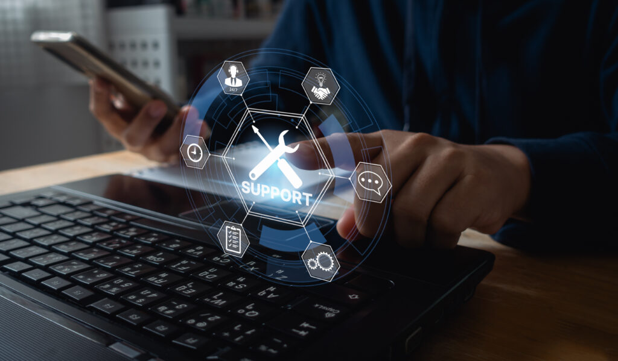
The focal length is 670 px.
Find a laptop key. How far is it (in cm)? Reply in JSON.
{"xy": [340, 293], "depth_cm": 31.3}
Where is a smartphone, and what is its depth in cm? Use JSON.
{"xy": [104, 70], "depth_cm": 57.9}
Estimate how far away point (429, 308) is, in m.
0.301
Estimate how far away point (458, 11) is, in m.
0.574
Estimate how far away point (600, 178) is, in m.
0.415
